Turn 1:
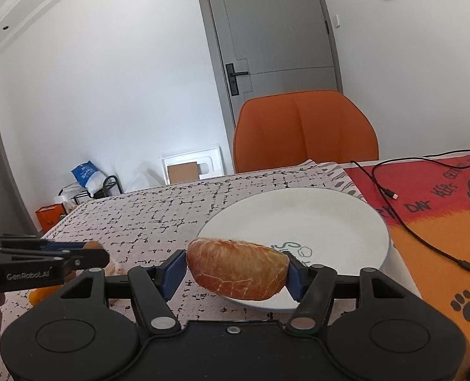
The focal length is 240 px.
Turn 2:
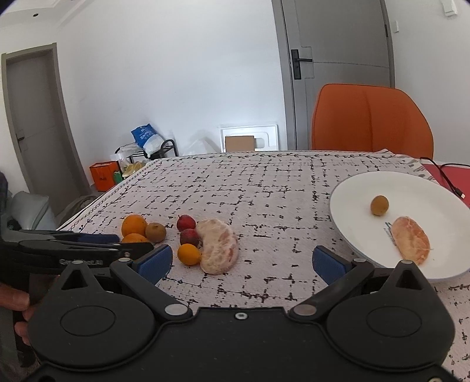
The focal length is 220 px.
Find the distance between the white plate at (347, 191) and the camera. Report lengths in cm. Around 26 cm.
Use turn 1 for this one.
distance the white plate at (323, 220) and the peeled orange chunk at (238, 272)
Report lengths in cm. Around 20 cm, point to point.
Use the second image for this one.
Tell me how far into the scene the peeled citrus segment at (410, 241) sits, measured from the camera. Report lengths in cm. 18 cm or so.
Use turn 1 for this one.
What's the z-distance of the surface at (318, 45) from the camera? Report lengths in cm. The depth is 139 cm.
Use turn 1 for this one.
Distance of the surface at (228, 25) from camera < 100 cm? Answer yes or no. No
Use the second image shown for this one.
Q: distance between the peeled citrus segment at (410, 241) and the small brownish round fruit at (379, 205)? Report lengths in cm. It's about 7 cm.
